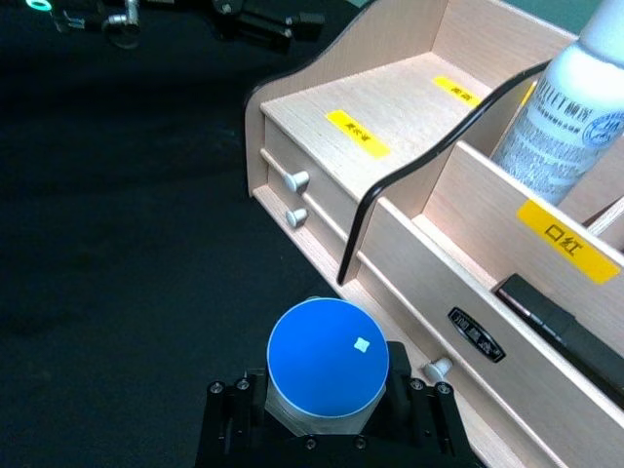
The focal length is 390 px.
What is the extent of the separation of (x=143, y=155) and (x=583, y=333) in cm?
33.5

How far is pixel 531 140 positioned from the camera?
187 mm

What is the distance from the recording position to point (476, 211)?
0.720ft

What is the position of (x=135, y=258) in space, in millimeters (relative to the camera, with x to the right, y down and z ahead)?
(-122, 17, 267)

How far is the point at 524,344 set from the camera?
159 millimetres

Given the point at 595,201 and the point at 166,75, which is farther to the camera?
the point at 166,75

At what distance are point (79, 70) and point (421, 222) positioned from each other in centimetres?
38.5

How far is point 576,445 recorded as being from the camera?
0.521 ft

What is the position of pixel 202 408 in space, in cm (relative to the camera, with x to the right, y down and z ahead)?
(-5.9, 9.6, 21.1)

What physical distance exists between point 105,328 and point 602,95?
28.3cm

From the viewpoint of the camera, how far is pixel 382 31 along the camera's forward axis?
0.907 ft

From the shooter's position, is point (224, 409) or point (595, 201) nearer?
point (224, 409)

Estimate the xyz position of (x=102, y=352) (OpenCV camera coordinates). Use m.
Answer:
(-0.122, 0.070, 0.226)

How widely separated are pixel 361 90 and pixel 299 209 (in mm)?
96

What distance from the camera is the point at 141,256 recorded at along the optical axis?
0.878 ft

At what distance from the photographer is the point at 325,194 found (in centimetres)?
23.9

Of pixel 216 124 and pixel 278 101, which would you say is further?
pixel 216 124

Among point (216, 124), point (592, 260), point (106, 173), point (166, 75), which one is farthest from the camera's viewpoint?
point (166, 75)

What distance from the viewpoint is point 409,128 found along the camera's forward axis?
25.3 centimetres

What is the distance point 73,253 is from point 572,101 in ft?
0.997

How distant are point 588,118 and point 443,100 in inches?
4.96

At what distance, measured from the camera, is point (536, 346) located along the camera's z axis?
155mm

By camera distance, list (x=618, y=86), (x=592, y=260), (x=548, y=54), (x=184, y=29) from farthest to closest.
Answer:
(x=184, y=29)
(x=548, y=54)
(x=592, y=260)
(x=618, y=86)
